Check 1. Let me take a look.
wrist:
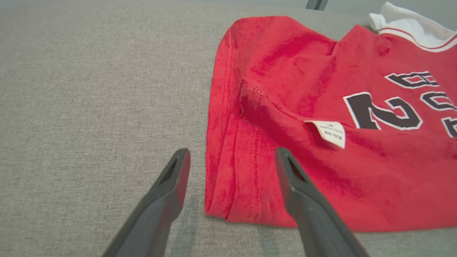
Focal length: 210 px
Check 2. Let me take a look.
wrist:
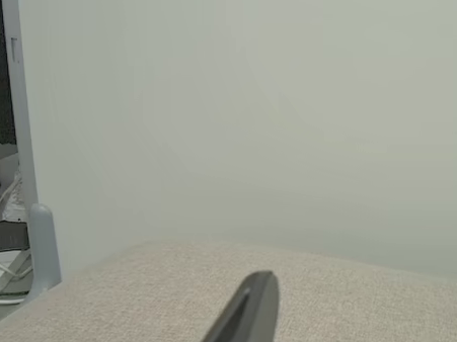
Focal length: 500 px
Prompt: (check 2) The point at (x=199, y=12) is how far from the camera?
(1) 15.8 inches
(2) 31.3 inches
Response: 2

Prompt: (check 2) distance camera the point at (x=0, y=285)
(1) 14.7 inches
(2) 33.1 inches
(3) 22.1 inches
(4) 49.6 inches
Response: 4

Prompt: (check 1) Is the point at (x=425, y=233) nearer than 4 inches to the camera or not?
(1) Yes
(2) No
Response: 2

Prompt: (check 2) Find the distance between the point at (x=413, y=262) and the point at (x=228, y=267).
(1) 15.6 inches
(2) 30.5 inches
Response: 1

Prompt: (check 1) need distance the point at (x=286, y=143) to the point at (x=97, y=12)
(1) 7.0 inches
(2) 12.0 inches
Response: 2

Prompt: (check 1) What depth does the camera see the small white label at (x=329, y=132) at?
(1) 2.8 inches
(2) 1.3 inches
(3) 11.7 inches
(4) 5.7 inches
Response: 4

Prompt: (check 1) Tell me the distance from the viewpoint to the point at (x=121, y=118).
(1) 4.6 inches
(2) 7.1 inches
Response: 2

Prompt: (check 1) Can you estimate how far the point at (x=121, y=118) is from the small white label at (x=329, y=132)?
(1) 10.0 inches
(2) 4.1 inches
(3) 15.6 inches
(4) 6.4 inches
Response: 4

